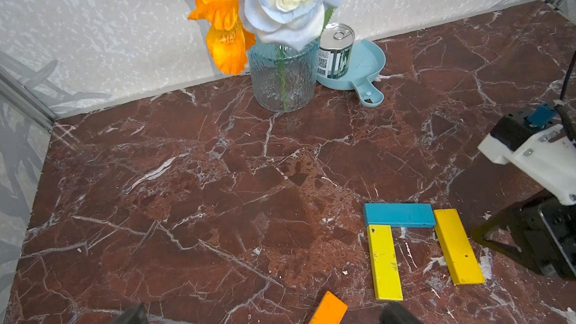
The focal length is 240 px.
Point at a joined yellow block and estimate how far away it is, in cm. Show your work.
Location: (380, 236)
Edge pixels: (371, 264), (396, 261)
Size in the image = sqrt((396 - 371)**2 + (264 - 261)**2) = 25 px
Real size ~ 3.3 cm
Depth = focal length * real size / size in the image = 240 * 3.3 / 25 = 31.7 cm
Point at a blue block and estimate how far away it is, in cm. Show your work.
Location: (391, 214)
Edge pixels: (364, 215), (433, 215)
Size in the image = 433 - 364 = 69 px
Real size ~ 9.4 cm
Depth = focal length * real size / size in the image = 240 * 9.4 / 69 = 32.7 cm
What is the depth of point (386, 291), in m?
0.293
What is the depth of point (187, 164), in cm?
42.2
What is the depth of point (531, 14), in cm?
51.4
